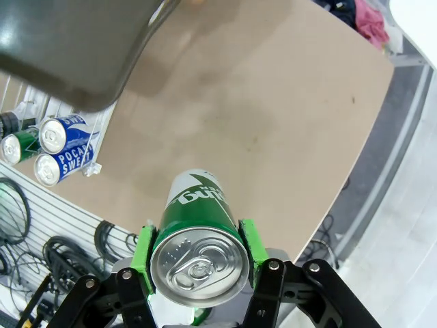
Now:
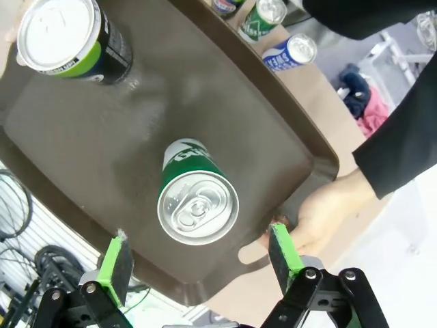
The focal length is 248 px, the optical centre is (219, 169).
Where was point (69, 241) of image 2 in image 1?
[69, 228]
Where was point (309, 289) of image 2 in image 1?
on the gripper
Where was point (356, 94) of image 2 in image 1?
[337, 6]
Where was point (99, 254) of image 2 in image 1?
[93, 231]
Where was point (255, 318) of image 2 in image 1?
hidden
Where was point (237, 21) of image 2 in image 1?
out of view
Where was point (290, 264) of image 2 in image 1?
on the gripper
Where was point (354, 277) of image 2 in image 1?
on the gripper
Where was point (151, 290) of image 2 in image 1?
hidden
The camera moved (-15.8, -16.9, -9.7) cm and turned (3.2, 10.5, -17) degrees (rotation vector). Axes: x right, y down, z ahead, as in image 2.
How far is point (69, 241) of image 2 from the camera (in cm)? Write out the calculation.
In image 1: (69, 228)
Lens distortion: too large to triangulate
Depth ≈ 63.5 cm
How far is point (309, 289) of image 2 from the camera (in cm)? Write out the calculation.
In image 1: it moves with the camera, so can't triangulate
Depth ≈ 8.5 cm
